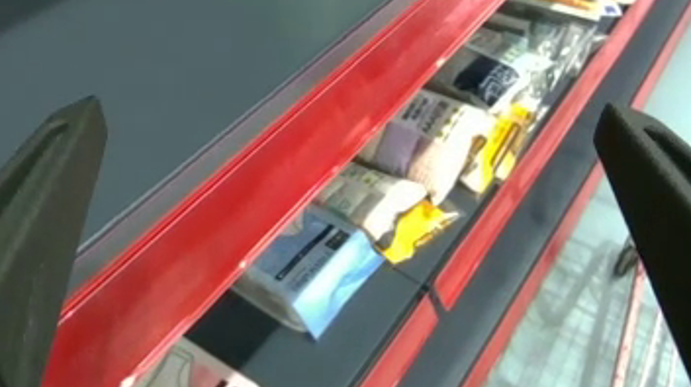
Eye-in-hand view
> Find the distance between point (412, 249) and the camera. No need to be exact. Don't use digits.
seventy-four centimetres
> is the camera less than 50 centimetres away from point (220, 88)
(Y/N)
Y
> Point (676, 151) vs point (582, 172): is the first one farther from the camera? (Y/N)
N
